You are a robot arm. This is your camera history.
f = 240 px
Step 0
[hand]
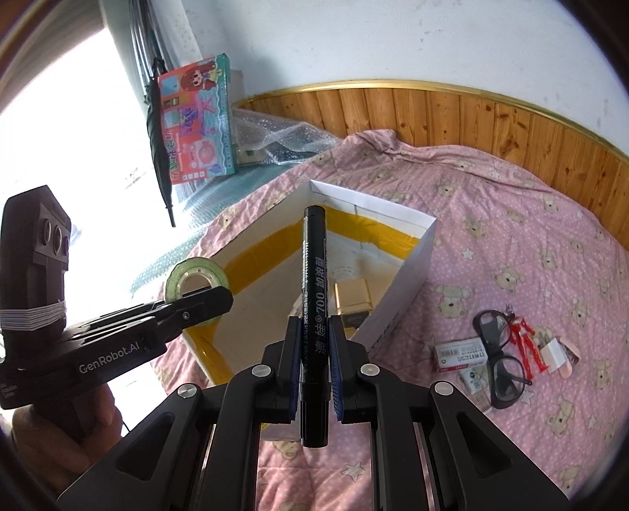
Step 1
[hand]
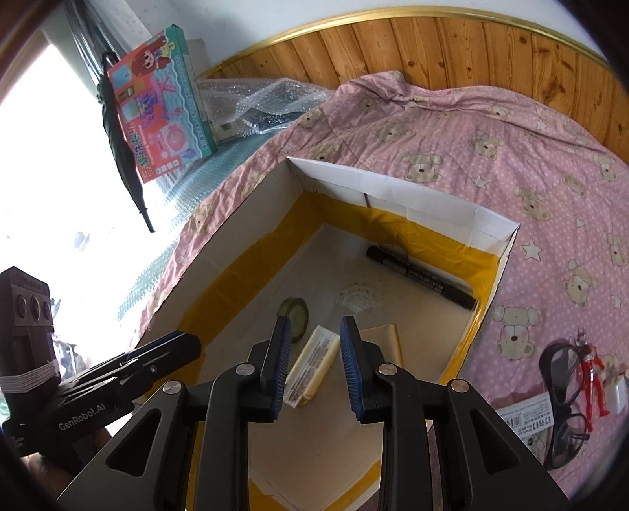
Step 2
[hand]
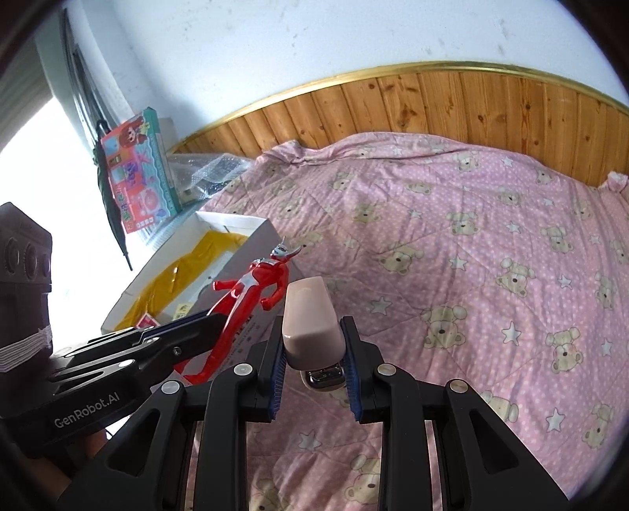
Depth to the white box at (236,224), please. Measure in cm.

36.0 centimeters.

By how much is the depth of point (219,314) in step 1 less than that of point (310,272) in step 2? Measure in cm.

13.4 centimeters.

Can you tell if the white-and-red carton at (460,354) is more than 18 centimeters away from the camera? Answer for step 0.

Yep.

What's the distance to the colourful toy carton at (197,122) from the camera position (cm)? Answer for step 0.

72.1 centimeters.

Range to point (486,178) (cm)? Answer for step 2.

36.4 centimeters.

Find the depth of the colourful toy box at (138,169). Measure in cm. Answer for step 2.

76.5 centimeters.

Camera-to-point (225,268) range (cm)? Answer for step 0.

34.2 centimeters.

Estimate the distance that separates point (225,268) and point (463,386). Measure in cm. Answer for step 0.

36.8 centimeters.

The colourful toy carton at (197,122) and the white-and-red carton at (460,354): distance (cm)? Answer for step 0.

99.7 centimeters.

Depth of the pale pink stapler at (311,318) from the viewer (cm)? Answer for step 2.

9.8 centimeters.

